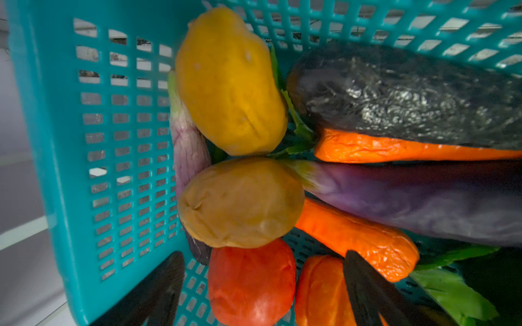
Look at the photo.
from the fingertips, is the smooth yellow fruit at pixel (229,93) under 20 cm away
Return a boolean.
true
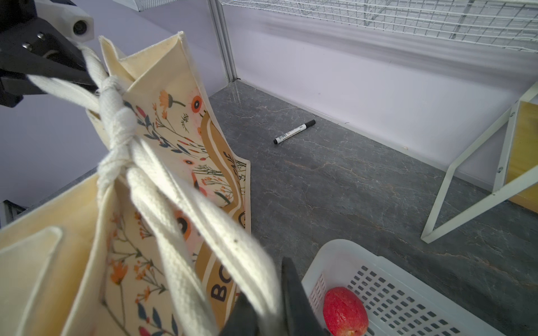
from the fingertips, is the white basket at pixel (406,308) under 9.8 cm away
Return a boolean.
false
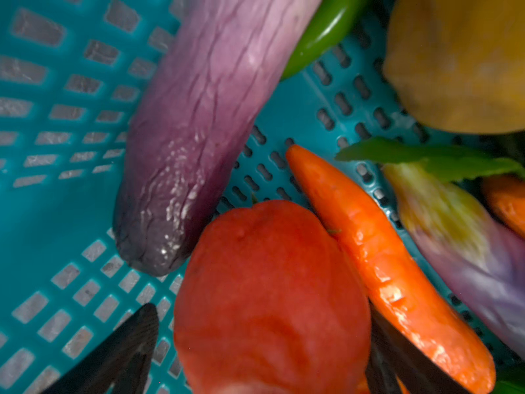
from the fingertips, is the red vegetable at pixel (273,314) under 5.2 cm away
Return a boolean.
true
